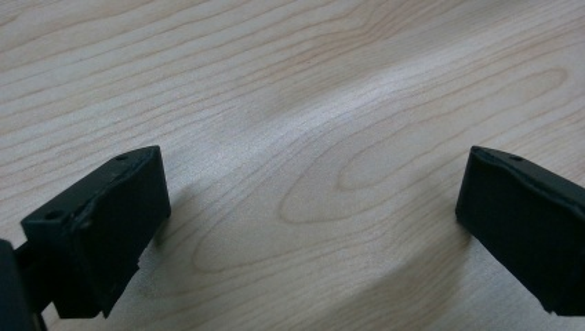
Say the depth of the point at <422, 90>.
~0.13m
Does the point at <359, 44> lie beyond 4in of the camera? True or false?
true
